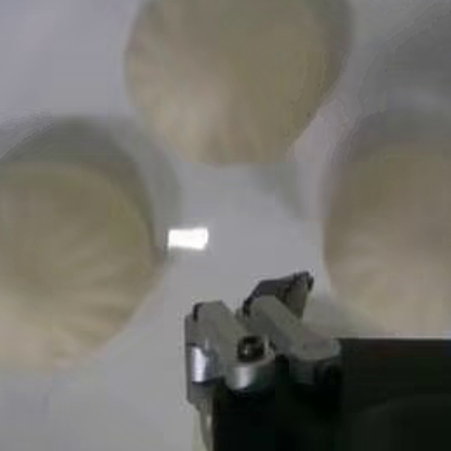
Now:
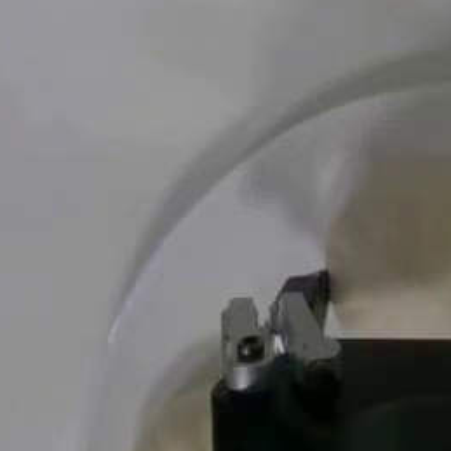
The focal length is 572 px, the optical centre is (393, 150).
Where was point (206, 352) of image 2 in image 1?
[16, 146]
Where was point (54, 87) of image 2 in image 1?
out of view
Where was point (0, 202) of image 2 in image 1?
out of view
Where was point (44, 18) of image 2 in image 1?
out of view
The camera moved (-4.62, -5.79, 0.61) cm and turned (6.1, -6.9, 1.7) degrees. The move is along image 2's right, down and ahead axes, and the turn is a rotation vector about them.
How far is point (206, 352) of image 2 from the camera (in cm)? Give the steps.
Same point in image 1: (16, 146)
Lens distortion: small
Corrected for the turn = (16, 146) rotated by (-6.1, 6.9, -1.7) degrees = (107, 215)
Shift in y = 215 - 352 = -137 px
Pixels from centre = 215 - 150 = 65 px
Depth = (focal length * move down - pixels from centre * move ahead) / shift = (572 * (-5.79) - 65 * 0.61) / (-137) = (-3311.88 - 39.65) / (-137) = -3351.53 / (-137) = 24.5 cm
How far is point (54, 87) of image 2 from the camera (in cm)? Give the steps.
Same point in image 1: out of view, so can't triangulate
Estimated depth ~ 26.0 cm
